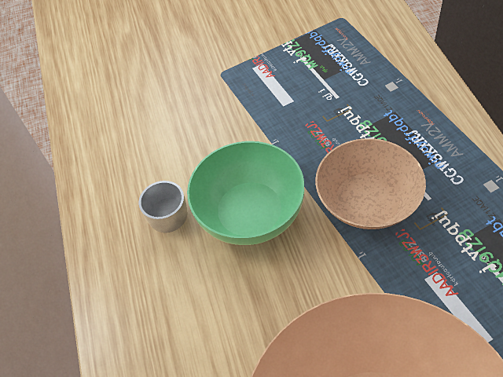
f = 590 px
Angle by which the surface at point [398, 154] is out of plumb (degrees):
23 degrees
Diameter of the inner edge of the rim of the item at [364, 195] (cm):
11 cm
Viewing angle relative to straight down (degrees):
35 degrees
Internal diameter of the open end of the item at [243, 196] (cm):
12 cm
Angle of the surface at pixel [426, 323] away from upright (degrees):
37 degrees
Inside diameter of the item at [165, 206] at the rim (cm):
5 cm
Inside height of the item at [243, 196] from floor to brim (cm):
4 cm
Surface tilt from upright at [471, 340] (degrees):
28 degrees
